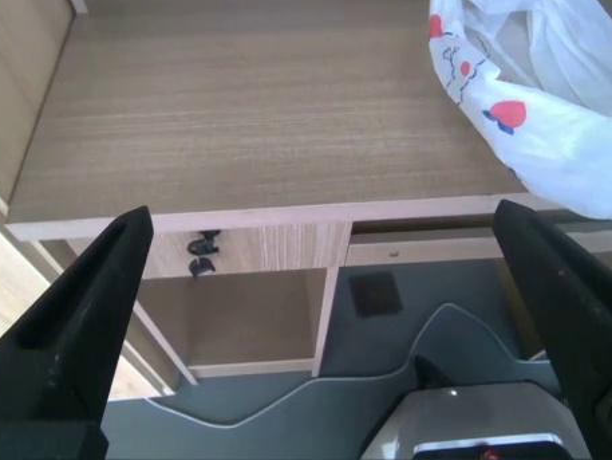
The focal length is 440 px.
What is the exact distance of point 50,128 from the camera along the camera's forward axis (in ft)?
1.431

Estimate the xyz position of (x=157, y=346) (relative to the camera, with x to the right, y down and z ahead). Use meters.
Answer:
(-0.284, 0.224, 0.823)

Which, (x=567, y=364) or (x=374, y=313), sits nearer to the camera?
(x=567, y=364)

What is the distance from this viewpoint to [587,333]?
92 millimetres

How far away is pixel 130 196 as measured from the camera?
39.3 centimetres

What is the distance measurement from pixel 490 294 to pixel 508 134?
0.870 m

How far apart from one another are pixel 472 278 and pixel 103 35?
0.996 meters

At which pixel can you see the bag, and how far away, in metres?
(548,95), 0.341 metres

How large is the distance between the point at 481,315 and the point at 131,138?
0.957m

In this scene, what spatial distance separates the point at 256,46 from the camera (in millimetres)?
523

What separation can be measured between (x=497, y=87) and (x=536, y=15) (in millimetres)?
284

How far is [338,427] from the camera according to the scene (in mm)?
961

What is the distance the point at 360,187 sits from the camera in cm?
40.9

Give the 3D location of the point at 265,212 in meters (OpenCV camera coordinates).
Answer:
(-0.036, -0.015, 0.394)

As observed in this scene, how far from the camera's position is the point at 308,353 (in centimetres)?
93.4

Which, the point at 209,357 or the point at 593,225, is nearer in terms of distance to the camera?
the point at 593,225

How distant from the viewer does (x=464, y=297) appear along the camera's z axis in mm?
1132
